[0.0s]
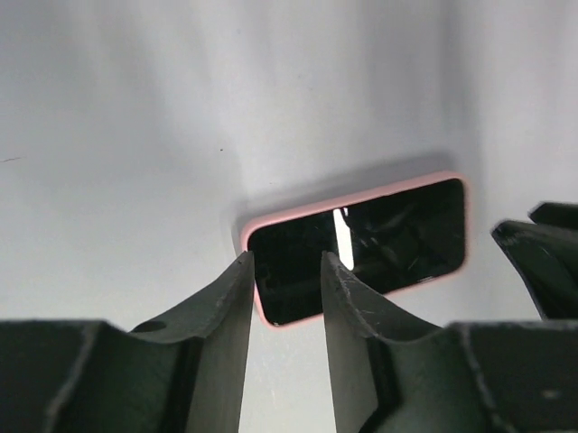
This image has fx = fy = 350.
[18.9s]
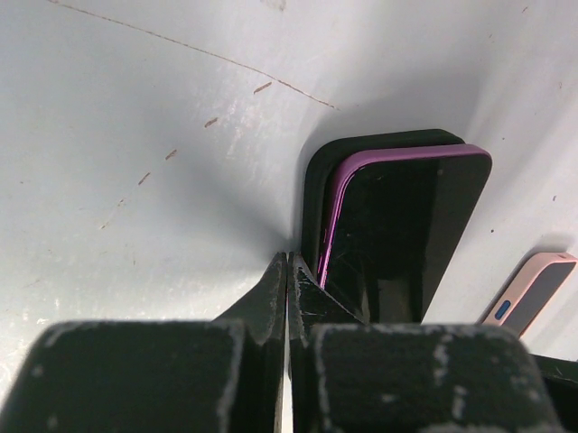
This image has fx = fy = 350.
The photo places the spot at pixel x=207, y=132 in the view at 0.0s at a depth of 18.0 cm.
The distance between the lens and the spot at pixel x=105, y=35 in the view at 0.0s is 15.7 cm.
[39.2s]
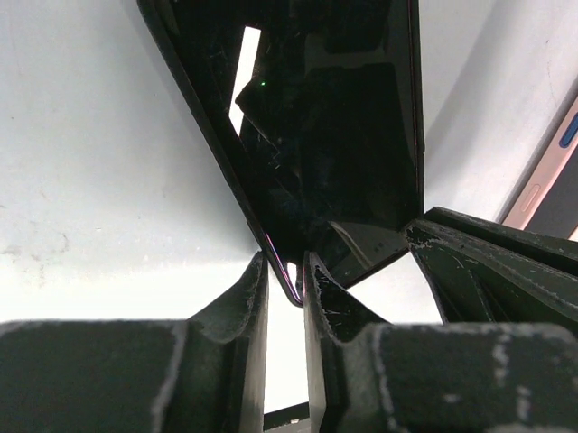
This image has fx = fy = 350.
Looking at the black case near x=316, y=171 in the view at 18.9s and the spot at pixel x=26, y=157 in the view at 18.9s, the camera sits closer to the spot at pixel x=26, y=157 in the view at 18.9s.
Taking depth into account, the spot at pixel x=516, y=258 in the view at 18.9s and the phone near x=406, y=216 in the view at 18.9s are 16.9 cm apart.
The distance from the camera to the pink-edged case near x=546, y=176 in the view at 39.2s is 19.1 cm.
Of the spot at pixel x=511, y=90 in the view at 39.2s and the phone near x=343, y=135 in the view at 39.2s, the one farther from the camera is the spot at pixel x=511, y=90 in the view at 39.2s.
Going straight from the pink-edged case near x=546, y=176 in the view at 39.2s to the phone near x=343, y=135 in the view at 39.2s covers 13.4 cm.
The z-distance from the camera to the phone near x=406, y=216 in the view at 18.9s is 15.3 cm.
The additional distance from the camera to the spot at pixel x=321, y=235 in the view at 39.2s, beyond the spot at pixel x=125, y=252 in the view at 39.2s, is 2.5 cm.
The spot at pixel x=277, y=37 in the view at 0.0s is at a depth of 17.3 cm.
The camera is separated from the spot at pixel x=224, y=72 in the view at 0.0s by 17.3 cm.
